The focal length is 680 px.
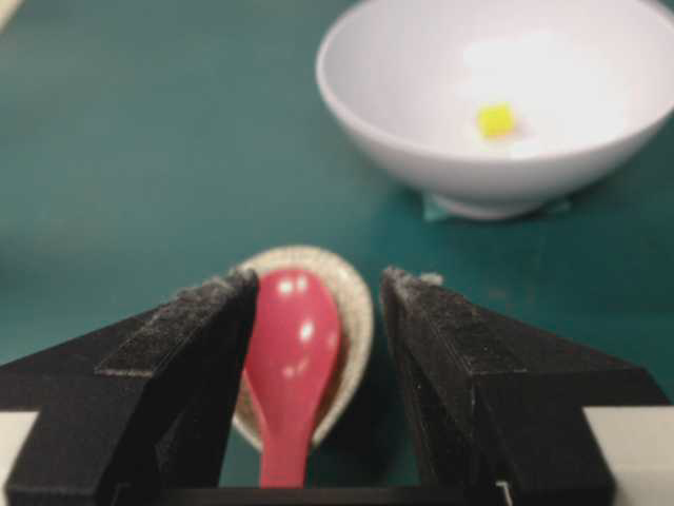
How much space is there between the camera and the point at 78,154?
15.33 inches

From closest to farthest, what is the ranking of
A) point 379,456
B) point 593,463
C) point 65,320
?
point 593,463 → point 379,456 → point 65,320

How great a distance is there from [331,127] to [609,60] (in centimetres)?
14.6

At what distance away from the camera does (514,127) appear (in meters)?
0.349

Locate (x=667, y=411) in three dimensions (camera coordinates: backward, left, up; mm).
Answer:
(-80, -39, -17)

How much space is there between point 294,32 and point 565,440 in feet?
1.430

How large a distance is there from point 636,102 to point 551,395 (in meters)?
0.256

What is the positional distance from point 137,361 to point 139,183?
0.282m

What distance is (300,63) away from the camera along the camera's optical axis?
438mm

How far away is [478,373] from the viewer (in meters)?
0.090

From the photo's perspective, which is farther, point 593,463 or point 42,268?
point 42,268

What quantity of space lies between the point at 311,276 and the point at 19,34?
1.251ft

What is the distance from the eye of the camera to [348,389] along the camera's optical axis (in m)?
0.227

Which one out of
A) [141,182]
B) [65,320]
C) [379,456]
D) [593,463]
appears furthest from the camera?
[141,182]

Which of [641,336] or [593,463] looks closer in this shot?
[593,463]

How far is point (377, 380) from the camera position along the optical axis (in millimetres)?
258

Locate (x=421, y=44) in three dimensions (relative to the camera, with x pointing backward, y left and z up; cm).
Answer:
(-35.9, -4.7, 11.4)

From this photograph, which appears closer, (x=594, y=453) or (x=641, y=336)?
(x=594, y=453)

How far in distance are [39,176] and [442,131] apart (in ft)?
0.723

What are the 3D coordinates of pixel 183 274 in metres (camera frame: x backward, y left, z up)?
(-0.309, 0.067, -0.005)

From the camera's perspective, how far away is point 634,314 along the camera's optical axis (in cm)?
26.7

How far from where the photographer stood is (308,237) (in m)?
0.318

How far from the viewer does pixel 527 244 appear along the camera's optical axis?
30.0 cm
